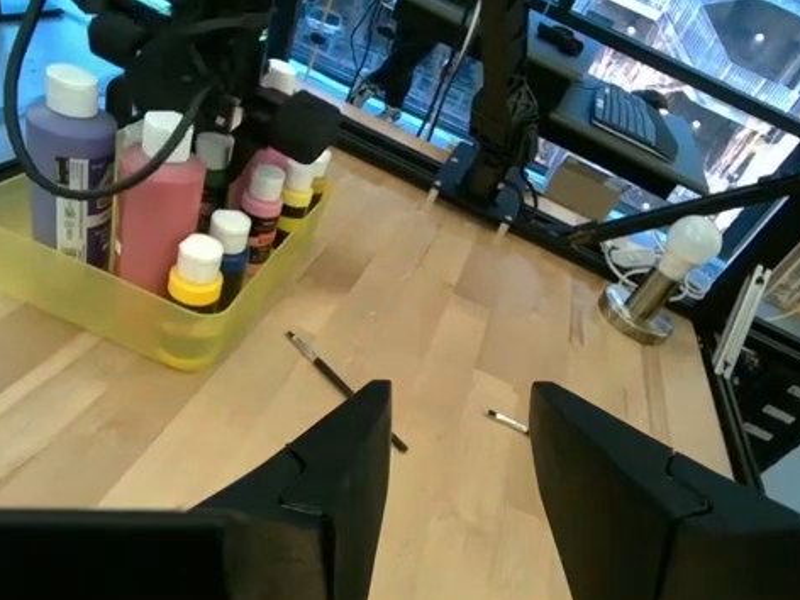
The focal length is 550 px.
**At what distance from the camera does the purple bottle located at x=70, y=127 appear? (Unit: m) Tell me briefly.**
Close to 0.330 meters.

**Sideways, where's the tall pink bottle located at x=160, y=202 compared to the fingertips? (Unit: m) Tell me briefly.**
Best guess: 0.166 meters to the left.

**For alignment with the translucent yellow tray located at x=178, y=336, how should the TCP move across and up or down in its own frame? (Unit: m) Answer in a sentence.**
The gripper should go 0.165 meters to the left and 0.087 meters down.

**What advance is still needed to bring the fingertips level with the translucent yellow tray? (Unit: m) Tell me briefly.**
Around 0.241 meters to go.

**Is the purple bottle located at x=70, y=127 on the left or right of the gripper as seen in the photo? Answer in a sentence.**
I'm going with left.

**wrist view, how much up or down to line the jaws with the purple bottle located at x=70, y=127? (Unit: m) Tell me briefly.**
A correction of 0.046 meters up.

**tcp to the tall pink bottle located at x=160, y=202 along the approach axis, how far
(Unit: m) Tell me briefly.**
About 0.246 meters along the axis.

